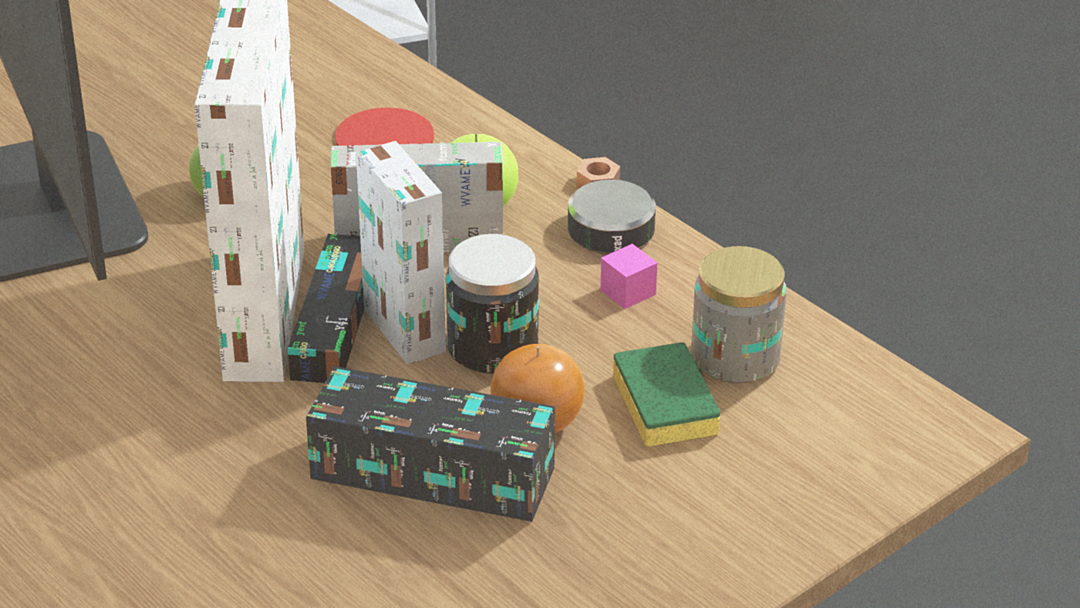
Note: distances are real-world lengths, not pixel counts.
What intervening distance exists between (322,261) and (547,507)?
0.363m

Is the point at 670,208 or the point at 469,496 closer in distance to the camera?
the point at 469,496

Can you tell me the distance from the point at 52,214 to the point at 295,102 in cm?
31.2

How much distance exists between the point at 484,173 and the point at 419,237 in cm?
18.1

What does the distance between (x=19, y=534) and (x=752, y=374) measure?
0.647 m

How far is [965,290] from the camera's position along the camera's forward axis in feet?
10.529

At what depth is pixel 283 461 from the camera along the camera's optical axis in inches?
75.76

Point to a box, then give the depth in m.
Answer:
(251, 186), 1.882 m

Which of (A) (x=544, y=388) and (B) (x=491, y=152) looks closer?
(A) (x=544, y=388)

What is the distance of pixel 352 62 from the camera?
96.35 inches

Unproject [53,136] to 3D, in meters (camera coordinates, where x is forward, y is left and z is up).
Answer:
(1.982, 0.428, 0.148)

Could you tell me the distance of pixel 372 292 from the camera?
6.748 feet

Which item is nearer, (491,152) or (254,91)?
(254,91)

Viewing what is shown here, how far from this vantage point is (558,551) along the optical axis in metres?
1.838

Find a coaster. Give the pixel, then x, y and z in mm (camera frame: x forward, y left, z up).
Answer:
(384, 128), at (2335, 161, 182)

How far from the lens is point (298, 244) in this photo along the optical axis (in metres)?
2.114

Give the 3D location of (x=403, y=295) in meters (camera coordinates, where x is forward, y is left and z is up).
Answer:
(1.985, 0.120, 0.007)

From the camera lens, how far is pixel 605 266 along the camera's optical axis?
2.099 m

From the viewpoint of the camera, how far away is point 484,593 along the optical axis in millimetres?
1799
